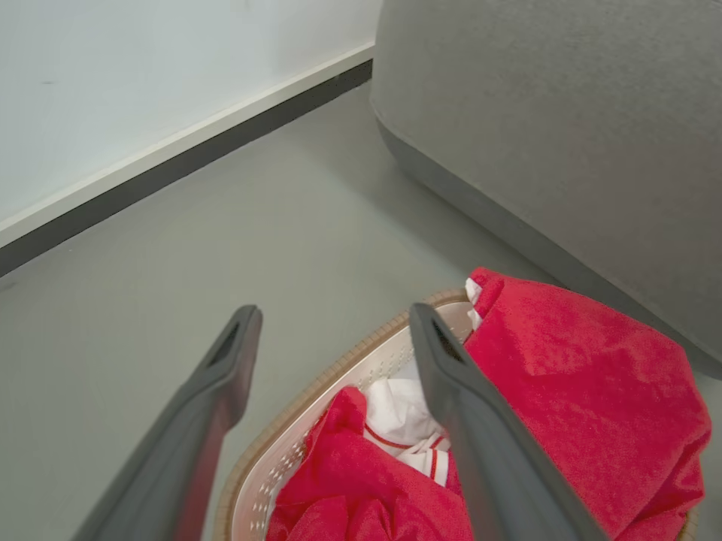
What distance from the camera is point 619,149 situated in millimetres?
310

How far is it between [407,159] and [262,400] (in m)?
0.356

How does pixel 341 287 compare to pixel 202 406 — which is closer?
pixel 202 406

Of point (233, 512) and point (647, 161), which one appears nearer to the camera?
point (233, 512)

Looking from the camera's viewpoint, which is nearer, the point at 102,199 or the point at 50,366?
the point at 50,366

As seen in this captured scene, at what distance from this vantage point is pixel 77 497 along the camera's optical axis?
0.327 m

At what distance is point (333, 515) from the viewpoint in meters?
0.246

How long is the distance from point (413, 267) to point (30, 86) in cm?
49.9

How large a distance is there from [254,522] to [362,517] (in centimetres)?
7.7

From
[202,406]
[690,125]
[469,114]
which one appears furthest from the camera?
[469,114]

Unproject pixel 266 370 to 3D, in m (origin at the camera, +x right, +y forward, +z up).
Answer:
(-0.111, 0.416, -0.117)

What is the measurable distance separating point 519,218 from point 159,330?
0.446m

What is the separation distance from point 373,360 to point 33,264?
20.35 inches

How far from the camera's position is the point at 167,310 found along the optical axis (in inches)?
17.76

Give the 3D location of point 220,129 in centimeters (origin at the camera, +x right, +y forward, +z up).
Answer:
(-22.1, 56.6, 22.3)

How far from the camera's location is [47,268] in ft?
1.547

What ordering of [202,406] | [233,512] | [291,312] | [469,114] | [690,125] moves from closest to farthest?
[202,406] → [233,512] → [690,125] → [469,114] → [291,312]

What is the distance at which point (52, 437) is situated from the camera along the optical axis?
1.165 feet

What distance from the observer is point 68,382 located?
15.34 inches

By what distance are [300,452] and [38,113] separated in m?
0.471

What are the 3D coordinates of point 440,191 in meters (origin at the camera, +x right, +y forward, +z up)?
(0.103, 0.496, 0.104)

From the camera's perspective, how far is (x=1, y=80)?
1.117 ft

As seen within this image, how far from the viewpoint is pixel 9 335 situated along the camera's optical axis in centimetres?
41.4
